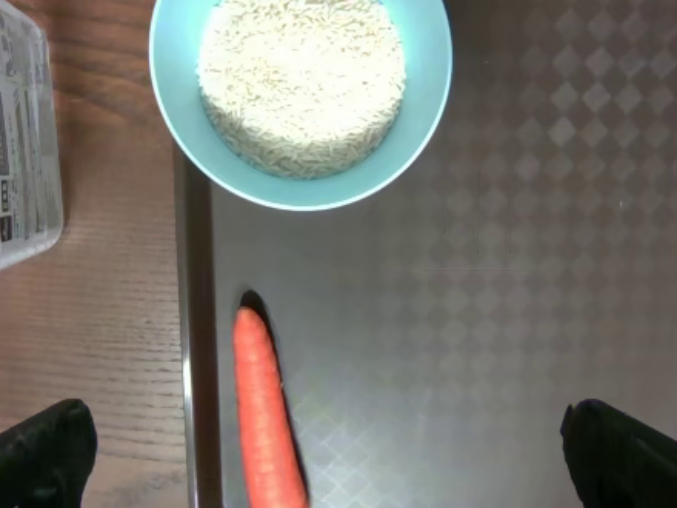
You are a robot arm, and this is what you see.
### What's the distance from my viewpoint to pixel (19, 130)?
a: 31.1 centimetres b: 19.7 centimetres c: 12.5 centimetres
b

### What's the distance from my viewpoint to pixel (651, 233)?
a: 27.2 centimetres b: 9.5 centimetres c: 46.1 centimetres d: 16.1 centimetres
a

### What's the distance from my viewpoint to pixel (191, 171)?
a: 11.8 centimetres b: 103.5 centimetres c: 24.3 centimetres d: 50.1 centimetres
c

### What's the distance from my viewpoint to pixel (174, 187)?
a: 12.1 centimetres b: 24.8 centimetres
b

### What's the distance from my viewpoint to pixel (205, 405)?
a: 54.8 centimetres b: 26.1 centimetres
b

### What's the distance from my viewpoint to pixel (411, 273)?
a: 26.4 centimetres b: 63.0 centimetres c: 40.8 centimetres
a

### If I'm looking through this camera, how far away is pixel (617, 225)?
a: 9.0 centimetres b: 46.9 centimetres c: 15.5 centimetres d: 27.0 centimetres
d

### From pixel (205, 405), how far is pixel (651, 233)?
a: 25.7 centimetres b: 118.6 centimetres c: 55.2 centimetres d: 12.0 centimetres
a

